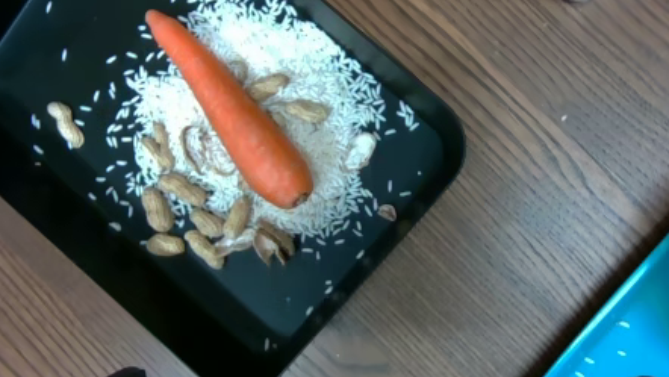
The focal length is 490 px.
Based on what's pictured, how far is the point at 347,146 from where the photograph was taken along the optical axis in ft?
0.90

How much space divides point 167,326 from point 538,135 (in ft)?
0.74

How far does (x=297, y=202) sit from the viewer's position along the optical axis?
25.0 centimetres

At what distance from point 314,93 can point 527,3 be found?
0.406 feet

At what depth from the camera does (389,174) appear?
27.2 cm

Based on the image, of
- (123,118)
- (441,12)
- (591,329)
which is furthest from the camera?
(123,118)

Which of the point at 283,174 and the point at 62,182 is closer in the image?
the point at 283,174

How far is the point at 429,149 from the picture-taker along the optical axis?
268 millimetres

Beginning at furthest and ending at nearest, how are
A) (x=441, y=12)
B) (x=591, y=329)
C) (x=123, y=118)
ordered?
(x=123, y=118) → (x=441, y=12) → (x=591, y=329)

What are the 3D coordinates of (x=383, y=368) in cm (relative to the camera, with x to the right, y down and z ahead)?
(2.9, 10.5, 27.8)

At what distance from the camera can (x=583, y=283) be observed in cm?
25.2

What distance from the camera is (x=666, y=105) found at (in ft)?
0.79

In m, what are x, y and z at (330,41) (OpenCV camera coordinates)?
(-0.001, -0.080, 0.277)

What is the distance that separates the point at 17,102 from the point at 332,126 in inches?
7.77

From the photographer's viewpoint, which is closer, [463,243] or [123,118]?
[463,243]

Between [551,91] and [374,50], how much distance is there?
97 millimetres

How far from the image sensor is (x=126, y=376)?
90 millimetres

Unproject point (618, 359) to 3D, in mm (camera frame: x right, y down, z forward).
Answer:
(154, 93, 246)

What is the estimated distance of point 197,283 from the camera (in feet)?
0.98

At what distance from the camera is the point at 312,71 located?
0.913 ft

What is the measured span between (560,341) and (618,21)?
6.84 inches

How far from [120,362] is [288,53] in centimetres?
21.5

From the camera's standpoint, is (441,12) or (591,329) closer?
(591,329)
